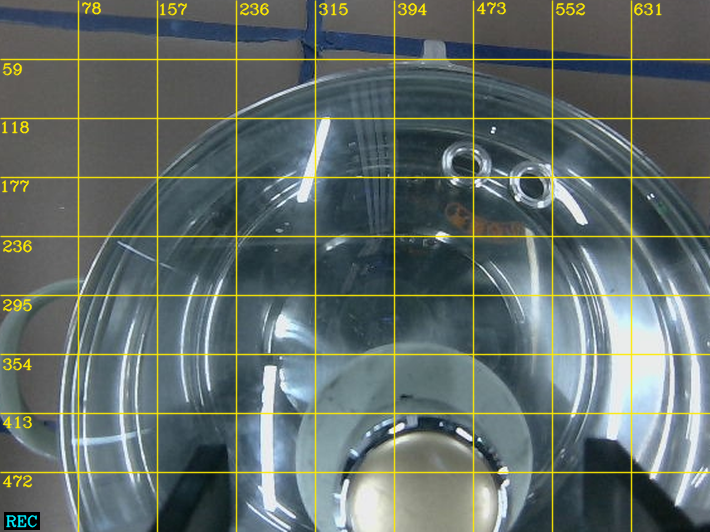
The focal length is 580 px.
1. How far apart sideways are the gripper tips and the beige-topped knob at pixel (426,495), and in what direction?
right by 0.4 cm
